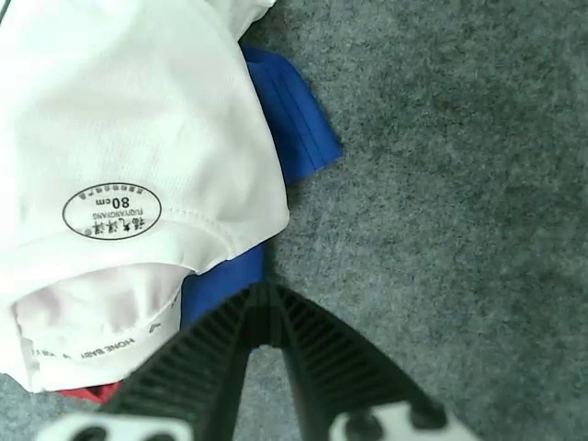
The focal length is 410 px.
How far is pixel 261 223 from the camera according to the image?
0.20 metres

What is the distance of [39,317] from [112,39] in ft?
0.38

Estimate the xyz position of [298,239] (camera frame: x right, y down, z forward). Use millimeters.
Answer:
(3, 10, 234)

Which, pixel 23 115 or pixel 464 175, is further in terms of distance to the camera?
pixel 464 175

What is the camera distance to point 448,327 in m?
0.24

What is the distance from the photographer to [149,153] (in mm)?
149

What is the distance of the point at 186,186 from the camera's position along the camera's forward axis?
159 mm

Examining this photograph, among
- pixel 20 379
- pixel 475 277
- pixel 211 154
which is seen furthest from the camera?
pixel 475 277

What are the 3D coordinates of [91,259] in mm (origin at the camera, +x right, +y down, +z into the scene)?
(-72, 13, 149)

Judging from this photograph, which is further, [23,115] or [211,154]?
[211,154]

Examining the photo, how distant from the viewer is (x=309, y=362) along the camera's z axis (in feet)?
0.31

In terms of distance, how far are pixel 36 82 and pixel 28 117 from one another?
0.01 metres

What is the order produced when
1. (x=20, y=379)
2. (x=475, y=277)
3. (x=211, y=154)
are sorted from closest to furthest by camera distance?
(x=211, y=154), (x=20, y=379), (x=475, y=277)

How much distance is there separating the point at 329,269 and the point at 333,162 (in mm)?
61

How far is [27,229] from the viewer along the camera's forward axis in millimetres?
143

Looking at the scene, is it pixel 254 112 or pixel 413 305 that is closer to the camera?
pixel 254 112

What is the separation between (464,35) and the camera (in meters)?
0.21

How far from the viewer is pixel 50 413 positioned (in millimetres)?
262

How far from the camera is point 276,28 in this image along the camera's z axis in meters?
0.21

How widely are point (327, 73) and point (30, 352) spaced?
0.642 ft

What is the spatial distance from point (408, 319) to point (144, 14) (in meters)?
0.20

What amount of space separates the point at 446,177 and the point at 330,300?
0.09 meters

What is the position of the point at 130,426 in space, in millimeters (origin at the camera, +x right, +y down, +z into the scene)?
(-29, 36, 74)
